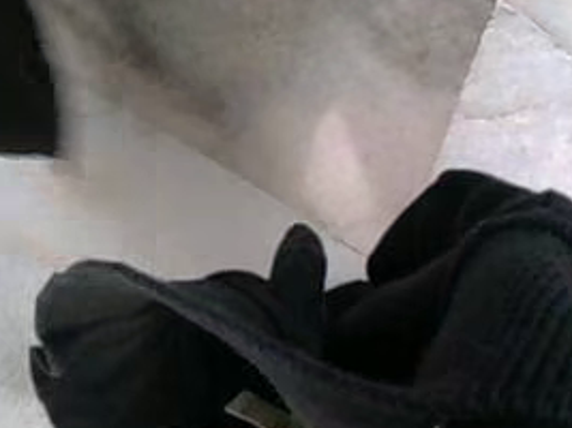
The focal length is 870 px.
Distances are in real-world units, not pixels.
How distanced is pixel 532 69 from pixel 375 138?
12.6 cm

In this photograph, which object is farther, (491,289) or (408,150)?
(408,150)

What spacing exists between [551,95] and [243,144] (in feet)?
0.73

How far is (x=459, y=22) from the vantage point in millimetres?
629

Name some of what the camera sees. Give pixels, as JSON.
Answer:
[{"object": "bunched black cloth", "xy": [281, 390]}]

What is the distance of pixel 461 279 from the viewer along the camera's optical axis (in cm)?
8.2

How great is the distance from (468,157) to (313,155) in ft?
0.36

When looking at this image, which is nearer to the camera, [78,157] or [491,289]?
[491,289]

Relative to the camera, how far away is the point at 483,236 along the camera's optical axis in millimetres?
88

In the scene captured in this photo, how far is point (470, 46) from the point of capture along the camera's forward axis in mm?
626

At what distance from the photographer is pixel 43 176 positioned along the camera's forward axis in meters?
0.61

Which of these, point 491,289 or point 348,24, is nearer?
point 491,289

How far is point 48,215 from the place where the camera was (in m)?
0.61

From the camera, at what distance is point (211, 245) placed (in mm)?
606

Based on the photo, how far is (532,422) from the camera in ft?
0.19

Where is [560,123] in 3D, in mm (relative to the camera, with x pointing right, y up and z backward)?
(199, 67, -617)

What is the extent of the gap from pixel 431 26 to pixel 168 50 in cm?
18.3

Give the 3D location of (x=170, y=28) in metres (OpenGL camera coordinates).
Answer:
(-0.075, 0.124, -0.628)
